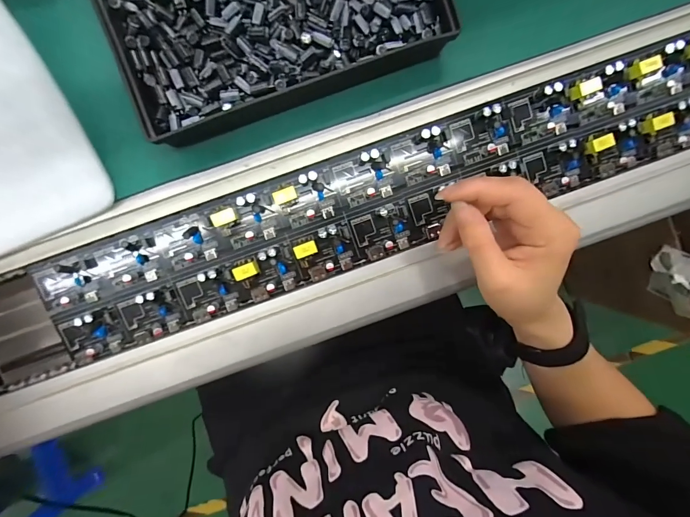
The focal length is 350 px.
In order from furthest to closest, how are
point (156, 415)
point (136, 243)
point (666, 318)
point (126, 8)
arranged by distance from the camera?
point (156, 415) → point (666, 318) → point (136, 243) → point (126, 8)

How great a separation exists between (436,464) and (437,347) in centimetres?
18.1

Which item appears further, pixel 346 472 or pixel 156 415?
pixel 156 415

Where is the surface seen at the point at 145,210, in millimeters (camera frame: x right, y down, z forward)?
(-160, -39, 278)

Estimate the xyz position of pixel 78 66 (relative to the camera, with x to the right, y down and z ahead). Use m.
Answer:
(-0.193, -0.138, 0.251)

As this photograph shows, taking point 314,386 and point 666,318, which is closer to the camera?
point 314,386

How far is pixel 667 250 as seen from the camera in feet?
2.20

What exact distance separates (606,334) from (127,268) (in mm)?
1538

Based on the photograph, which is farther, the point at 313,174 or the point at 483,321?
the point at 483,321

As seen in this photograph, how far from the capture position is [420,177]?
0.956 ft

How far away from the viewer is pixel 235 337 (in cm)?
28.3

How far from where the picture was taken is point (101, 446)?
41.35 inches

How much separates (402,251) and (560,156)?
0.16 metres

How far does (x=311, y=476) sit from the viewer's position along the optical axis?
29.5 centimetres

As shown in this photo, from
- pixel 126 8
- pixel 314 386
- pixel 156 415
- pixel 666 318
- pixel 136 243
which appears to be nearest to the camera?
pixel 126 8

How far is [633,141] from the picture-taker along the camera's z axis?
0.29 metres

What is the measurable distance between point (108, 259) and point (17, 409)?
0.15 meters

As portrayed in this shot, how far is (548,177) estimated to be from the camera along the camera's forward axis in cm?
29.6

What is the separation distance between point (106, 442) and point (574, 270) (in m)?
1.46

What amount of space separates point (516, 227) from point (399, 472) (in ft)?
0.62

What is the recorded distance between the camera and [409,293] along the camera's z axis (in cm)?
29.0

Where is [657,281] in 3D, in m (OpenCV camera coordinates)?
(0.659, 0.048, 0.733)

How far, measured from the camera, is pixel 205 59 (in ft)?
0.81
